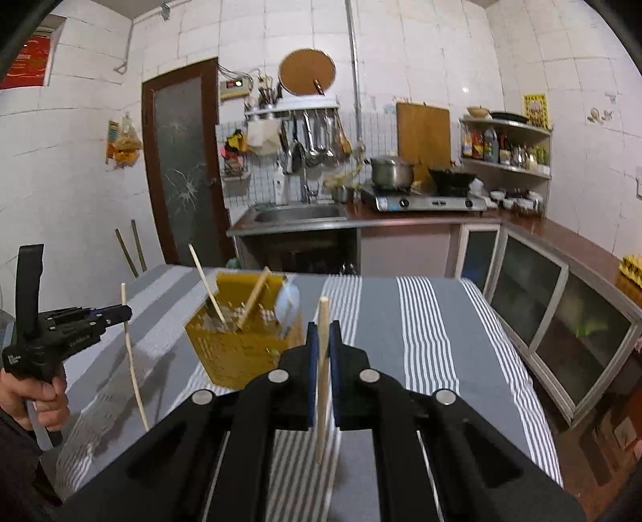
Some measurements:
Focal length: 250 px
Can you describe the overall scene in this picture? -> This is a kitchen with white tiled walls, a dark wooden door and a counter holding a sink and a stove. A cloth-covered table with a basket on it stands in front, and black gripper jaws reach in from the bottom. At the left, a hand holds another black device.
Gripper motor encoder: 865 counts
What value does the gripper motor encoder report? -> The gripper motor encoder reports 865 counts.
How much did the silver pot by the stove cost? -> Can't tell from the photo.
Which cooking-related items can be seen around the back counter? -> There is a sink, a stove, a silver pot, a dark pan, a wooden cutting board, hanging utensils and shelves with bottles and bowls.
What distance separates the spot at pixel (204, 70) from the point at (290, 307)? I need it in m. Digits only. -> 1.8
